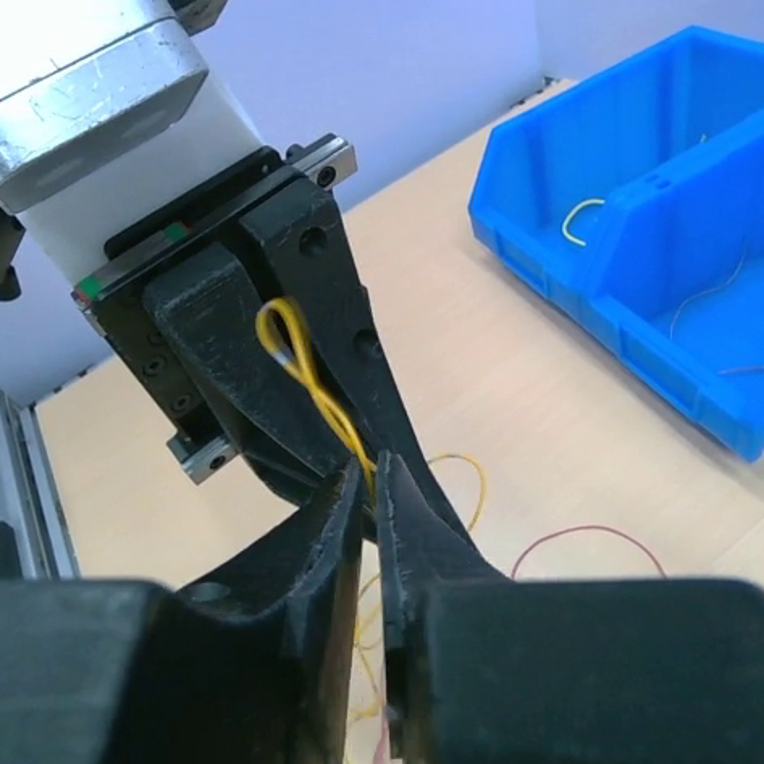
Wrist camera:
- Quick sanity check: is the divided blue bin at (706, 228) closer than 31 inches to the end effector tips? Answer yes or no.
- Yes.
